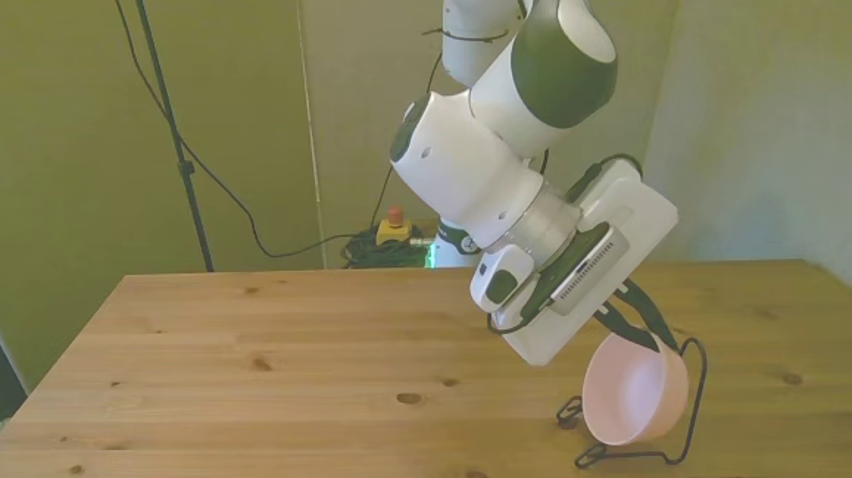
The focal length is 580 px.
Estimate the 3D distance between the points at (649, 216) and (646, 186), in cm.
2.8
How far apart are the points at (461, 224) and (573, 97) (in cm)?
14.0
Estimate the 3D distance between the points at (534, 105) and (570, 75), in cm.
3.7
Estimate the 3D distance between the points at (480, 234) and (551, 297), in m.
0.095
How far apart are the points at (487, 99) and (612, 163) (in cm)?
12.9
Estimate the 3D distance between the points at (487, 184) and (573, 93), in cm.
9.9
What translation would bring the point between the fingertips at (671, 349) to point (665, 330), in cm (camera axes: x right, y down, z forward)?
-1.4, -2.0, -1.7
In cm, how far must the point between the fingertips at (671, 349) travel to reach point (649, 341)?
3.2
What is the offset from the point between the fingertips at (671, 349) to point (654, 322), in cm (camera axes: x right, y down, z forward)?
-2.6, -2.7, -1.8
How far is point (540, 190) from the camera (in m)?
0.516
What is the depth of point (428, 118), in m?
0.501
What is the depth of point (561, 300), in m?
0.554
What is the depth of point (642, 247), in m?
0.539
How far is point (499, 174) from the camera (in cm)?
50.5
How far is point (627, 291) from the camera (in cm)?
55.7
